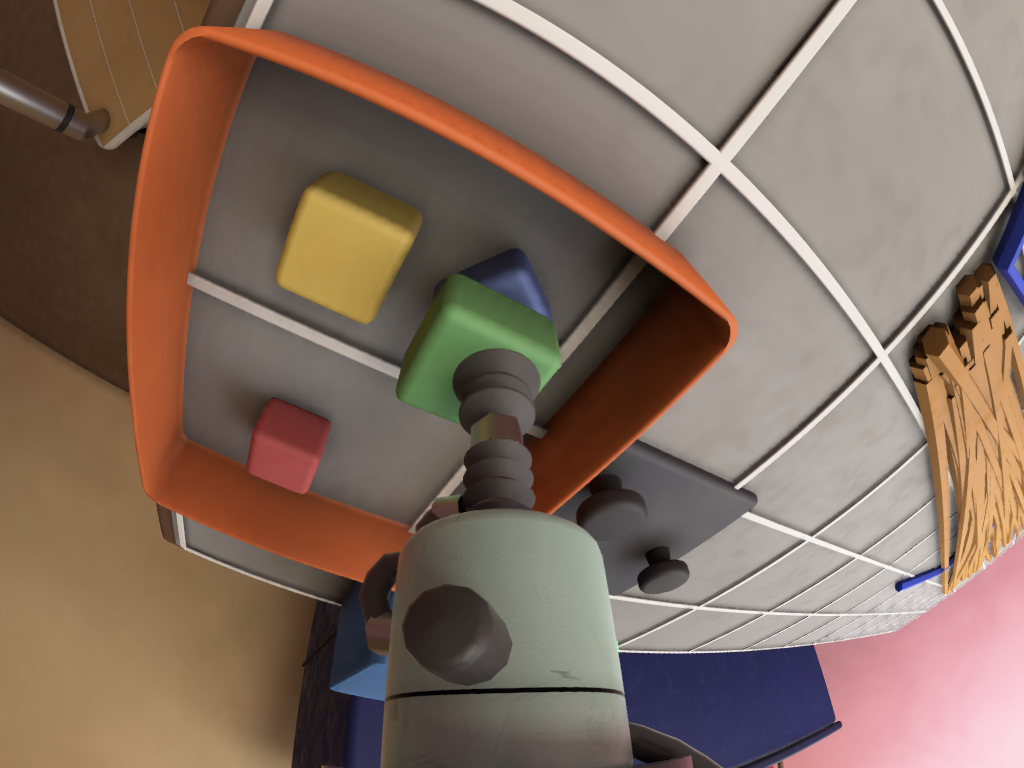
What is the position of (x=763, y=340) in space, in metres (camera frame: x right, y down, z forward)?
(0.116, -0.020, 0.181)

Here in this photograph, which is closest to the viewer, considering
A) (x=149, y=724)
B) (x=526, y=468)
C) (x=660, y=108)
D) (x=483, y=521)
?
(x=483, y=521)

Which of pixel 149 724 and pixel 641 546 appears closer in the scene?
pixel 641 546

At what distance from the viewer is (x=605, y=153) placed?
13.0 centimetres

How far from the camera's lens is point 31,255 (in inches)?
28.84

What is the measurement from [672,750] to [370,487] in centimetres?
21.4

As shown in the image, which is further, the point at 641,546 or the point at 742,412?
the point at 641,546

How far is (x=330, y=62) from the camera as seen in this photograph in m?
0.083

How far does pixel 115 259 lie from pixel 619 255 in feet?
4.259

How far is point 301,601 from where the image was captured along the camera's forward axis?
105.0 cm

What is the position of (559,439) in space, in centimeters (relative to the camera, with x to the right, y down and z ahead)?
(2.1, 2.4, 19.3)

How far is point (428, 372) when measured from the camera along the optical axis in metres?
0.121

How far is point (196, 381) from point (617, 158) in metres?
0.212

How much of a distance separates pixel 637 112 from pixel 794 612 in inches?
25.78

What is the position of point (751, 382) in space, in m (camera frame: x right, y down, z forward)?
(0.118, -0.001, 0.197)

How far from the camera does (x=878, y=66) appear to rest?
0.097m

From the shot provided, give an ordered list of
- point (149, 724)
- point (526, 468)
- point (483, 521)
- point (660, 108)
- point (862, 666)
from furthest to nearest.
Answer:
point (862, 666)
point (149, 724)
point (660, 108)
point (526, 468)
point (483, 521)

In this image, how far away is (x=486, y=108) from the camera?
120 mm

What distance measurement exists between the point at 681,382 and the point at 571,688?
4.31 inches

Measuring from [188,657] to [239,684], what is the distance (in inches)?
5.79

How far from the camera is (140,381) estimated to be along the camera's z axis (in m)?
0.132

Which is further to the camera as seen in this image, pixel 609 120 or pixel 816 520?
pixel 816 520

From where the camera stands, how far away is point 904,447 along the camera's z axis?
24.9 cm
